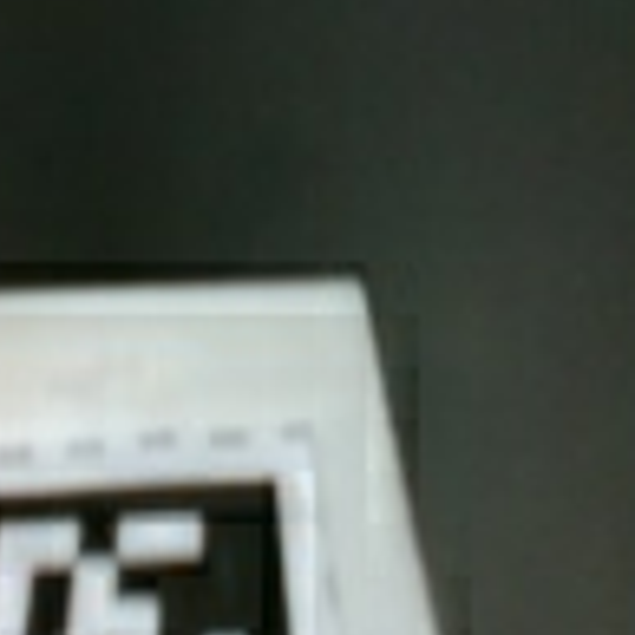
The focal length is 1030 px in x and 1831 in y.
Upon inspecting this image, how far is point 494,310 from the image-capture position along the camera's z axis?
0.150 m

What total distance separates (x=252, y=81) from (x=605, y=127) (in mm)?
48

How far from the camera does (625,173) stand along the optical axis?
0.482 feet

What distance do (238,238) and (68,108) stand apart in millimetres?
26

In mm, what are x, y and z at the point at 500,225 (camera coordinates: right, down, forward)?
(25, -7, 147)

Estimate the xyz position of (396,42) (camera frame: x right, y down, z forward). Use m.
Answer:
(0.010, -0.021, 0.139)

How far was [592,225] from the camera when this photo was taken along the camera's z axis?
0.486 feet

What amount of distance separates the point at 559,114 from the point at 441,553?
0.041m

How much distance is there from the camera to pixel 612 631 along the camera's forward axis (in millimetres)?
165

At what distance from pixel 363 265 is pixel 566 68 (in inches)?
1.22

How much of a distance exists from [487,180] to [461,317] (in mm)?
12

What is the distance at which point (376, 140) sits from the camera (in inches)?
5.59

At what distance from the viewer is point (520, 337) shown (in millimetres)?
151

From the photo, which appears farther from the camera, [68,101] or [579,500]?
[579,500]

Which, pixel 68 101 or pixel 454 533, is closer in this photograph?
pixel 68 101

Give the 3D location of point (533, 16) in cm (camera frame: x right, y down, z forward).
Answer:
(2.9, -2.3, 14.0)

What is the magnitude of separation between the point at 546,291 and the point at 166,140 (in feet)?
0.180

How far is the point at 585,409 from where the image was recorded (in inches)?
6.10

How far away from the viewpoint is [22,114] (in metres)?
0.136

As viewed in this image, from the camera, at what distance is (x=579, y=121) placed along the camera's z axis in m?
0.144
